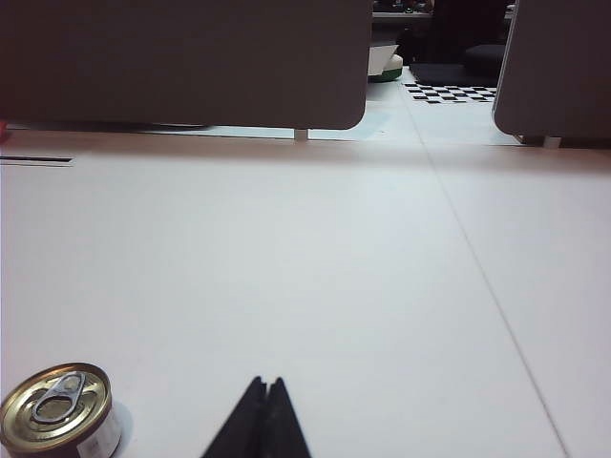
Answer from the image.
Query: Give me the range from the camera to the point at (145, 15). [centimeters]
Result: 61.7 centimeters from the camera.
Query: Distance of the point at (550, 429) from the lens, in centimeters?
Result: Somewhere near 26.1 centimeters.
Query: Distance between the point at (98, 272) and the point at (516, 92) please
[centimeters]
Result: Close to 60.8 centimeters.
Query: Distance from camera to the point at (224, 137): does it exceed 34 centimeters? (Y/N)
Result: Y.
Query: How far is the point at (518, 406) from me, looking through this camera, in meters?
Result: The depth is 0.275 meters.
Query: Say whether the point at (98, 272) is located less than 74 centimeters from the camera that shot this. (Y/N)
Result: Y.
